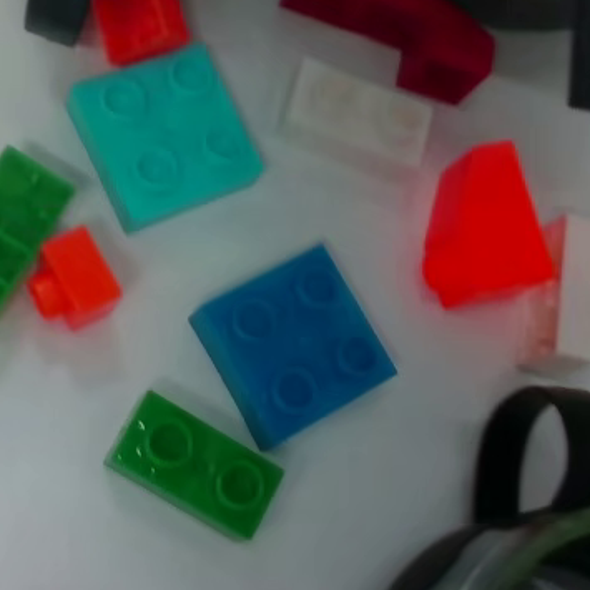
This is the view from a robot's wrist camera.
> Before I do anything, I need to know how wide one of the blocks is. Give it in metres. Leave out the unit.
0.033
